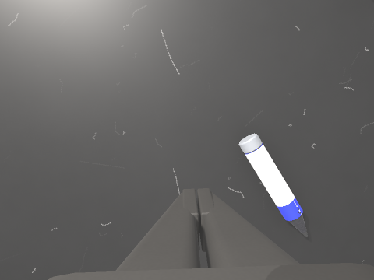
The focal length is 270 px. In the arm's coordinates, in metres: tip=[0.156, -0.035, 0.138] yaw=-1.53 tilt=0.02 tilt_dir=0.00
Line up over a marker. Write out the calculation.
Marker: pixel (273, 181)
Going straight down, the gripper lands at: (191, 165)
Offset right in the image: about 0.062 m
Offset up in the image: about -0.012 m
Image right, in the arm's axes = (cos(yaw), sin(yaw)) = (cos(-1.53), sin(-1.53)) = (0.041, -0.999)
Image up, in the arm's axes = (-sin(yaw), cos(yaw)) = (0.999, 0.041)
Move = offset right * image right + offset up * image up = 0.062 * (0.041, -0.999) + (-0.012) * (0.999, 0.041) = (-0.009, -0.062) m
Goal = tip + move = (0.156, -0.035) + (-0.009, -0.062) = (0.147, -0.097) m
Length of the move = sqrt((-0.009)^2 + (-0.062)^2) = 0.063 m
Lined up before the move (within 0.02 m)? 0.063 >= 0.02, so no
